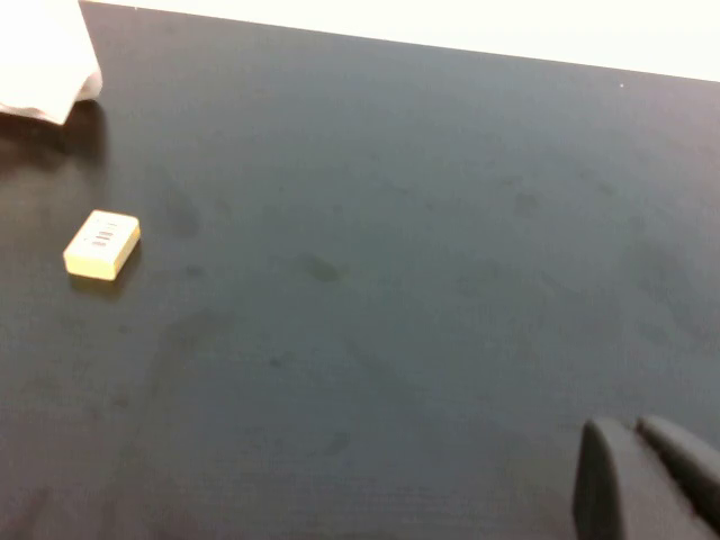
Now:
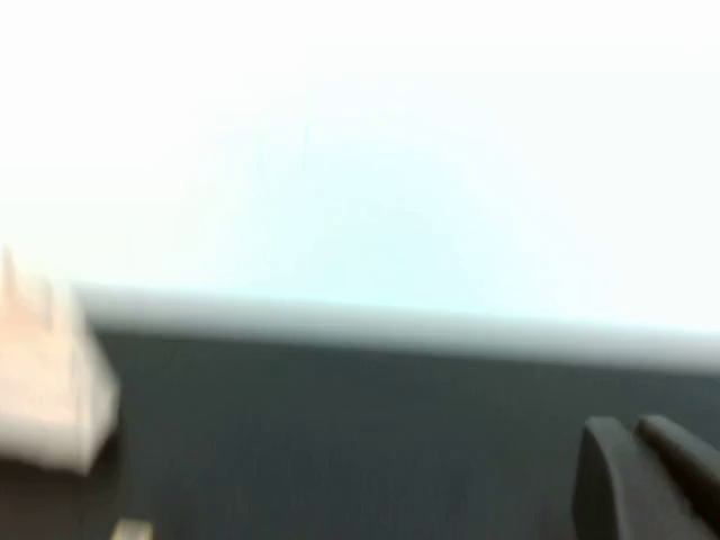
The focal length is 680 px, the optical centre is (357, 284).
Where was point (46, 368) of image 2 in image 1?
out of view
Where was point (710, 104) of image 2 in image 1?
out of view
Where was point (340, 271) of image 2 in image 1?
out of view
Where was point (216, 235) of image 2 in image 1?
out of view
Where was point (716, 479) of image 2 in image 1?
on the gripper
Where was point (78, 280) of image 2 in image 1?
out of view
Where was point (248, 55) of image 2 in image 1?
out of view
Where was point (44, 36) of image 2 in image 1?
out of view
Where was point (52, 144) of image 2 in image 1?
out of view
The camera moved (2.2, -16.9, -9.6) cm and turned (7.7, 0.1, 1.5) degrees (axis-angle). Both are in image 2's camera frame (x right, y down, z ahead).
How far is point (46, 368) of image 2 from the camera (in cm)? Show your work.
Same point in image 1: out of view, so can't triangulate
Depth by eye ≈ 48.7 cm
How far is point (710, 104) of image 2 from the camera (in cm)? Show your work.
Same point in image 1: out of view, so can't triangulate
Depth by eye ≈ 56.2 cm
